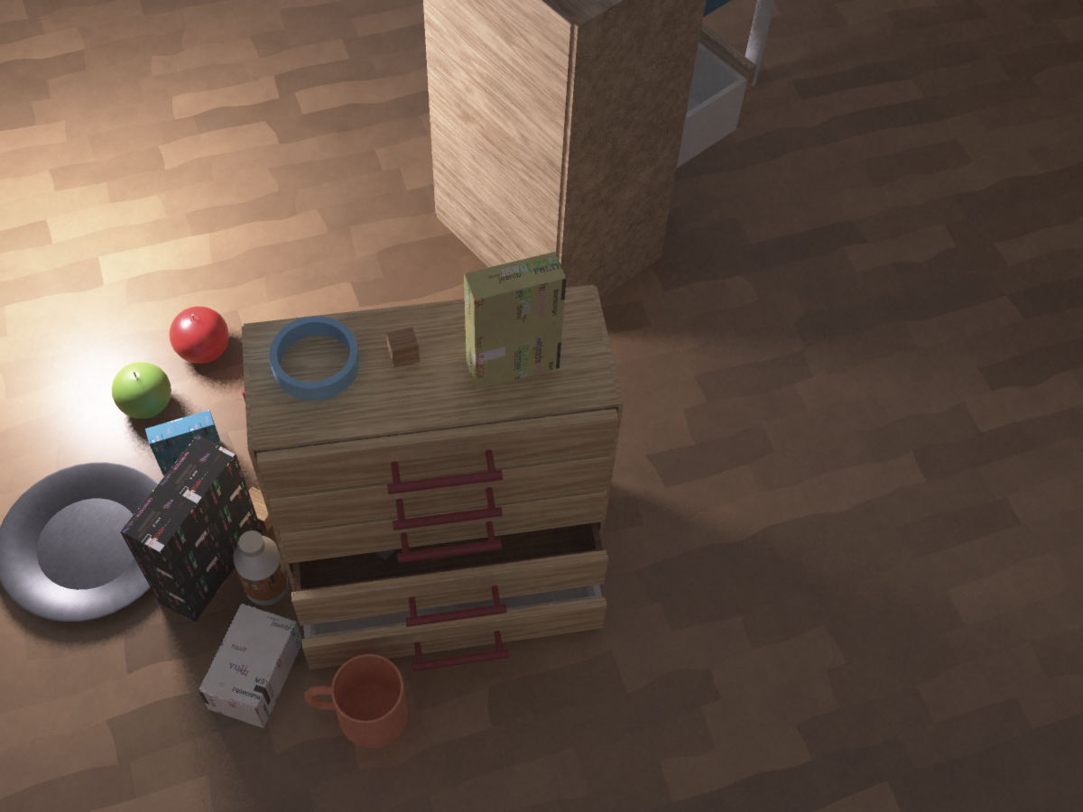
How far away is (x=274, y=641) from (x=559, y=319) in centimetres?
58.0

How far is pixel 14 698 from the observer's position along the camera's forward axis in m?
1.604

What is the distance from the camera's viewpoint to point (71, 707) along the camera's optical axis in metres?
1.600

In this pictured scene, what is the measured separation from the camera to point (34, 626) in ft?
5.429

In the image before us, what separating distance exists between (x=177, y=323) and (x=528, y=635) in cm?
66.7

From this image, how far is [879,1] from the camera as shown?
2.334 m

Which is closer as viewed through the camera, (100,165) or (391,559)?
(391,559)

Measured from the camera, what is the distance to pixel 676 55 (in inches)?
63.89

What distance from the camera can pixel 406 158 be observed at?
6.883ft

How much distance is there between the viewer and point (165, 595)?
162.6 cm

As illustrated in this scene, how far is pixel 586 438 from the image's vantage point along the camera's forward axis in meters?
1.386

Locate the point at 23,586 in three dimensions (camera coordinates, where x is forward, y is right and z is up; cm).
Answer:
(167.0, -66.7, -23.3)

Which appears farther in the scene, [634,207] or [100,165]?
[100,165]

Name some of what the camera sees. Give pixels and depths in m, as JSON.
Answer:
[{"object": "bottle", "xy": [260, 568], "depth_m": 1.601}, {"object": "box", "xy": [192, 528], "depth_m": 1.539}]

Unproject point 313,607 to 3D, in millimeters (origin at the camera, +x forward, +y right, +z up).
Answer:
(1532, -270, -239)

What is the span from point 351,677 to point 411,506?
268 mm

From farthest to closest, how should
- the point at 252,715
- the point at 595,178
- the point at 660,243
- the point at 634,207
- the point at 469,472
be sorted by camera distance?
the point at 660,243
the point at 634,207
the point at 595,178
the point at 252,715
the point at 469,472

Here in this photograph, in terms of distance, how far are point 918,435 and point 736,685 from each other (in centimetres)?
47.4
